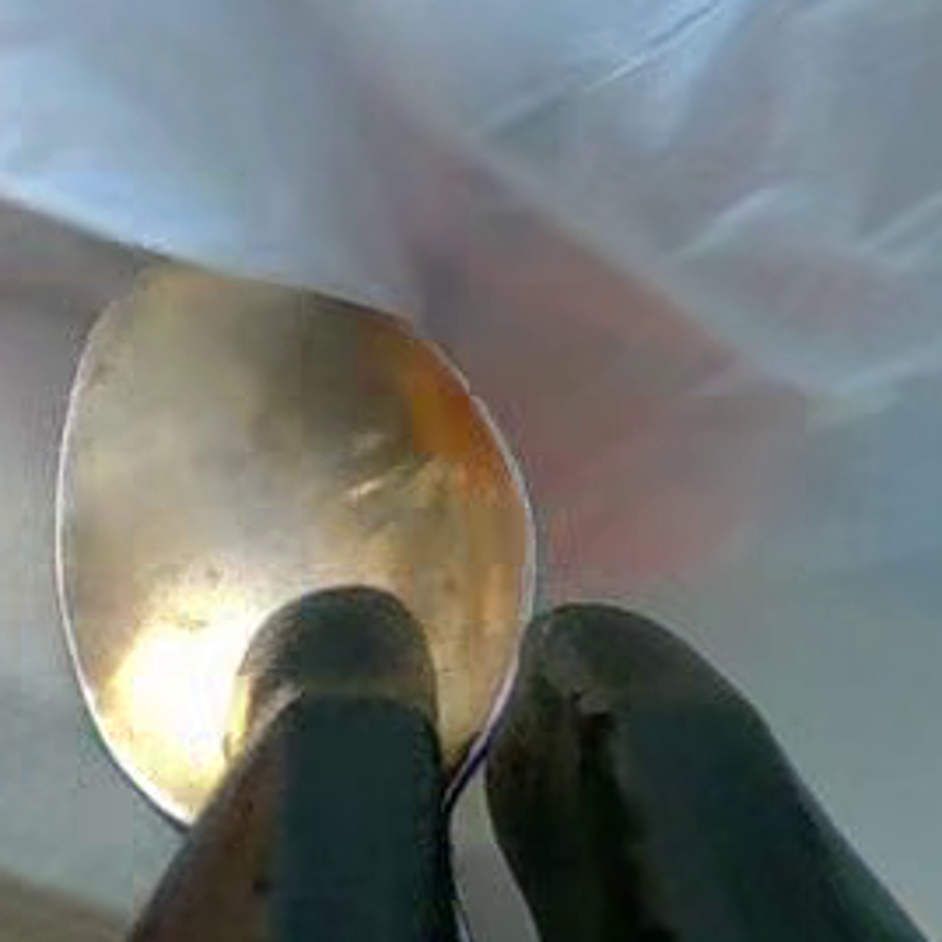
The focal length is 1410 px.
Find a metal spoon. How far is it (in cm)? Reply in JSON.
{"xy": [292, 509], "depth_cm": 12.0}
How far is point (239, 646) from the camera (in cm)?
11.9
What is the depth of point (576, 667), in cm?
8.2
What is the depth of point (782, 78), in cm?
10.1
